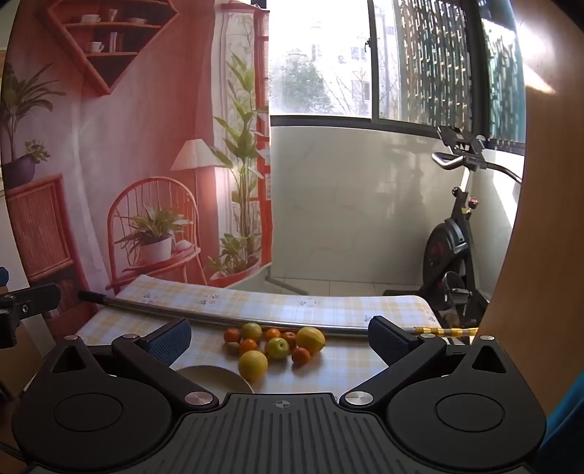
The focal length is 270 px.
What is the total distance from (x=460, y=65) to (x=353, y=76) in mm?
841

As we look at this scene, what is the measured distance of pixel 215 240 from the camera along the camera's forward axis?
4.119 ft

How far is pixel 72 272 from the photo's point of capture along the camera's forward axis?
732 millimetres

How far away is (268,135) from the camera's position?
1.35 meters

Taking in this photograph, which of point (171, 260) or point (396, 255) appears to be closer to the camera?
point (171, 260)

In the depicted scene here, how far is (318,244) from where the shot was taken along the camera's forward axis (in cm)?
171.1

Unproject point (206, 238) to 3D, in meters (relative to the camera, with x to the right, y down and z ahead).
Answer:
(-0.332, -0.074, 1.209)

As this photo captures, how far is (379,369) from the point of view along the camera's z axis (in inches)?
19.68

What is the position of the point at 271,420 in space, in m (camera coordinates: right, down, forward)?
(-0.002, 0.035, 0.050)

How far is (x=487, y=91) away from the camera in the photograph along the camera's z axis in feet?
3.78

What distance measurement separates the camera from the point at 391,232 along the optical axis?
1621 mm

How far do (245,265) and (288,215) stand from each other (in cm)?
43.5

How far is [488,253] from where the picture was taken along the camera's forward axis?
1.11 m

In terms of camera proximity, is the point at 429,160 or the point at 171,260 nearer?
the point at 171,260

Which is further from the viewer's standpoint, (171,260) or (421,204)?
(421,204)

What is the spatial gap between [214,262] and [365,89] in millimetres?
1357

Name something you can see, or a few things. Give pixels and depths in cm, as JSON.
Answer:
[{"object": "printed backdrop", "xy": [128, 164], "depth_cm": 81.9}, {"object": "long metal rod", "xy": [219, 317], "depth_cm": 63.6}, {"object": "checked tablecloth", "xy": [329, 310], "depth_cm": 70.8}, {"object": "exercise bike", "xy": [453, 248], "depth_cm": 113.3}, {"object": "cream plate", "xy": [215, 377], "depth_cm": 47.6}, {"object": "green-yellow apple", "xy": [276, 347], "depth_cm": 52.7}]

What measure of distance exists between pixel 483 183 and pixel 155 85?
1659 mm
